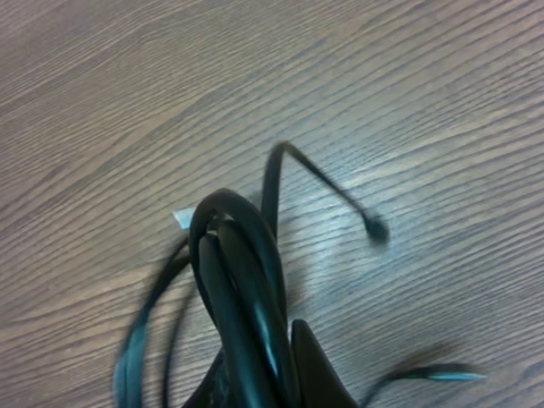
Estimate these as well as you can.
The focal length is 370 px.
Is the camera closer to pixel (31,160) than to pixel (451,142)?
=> nope
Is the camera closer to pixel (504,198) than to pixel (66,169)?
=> yep
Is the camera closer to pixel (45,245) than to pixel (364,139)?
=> nope
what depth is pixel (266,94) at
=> roughly 12.3 inches
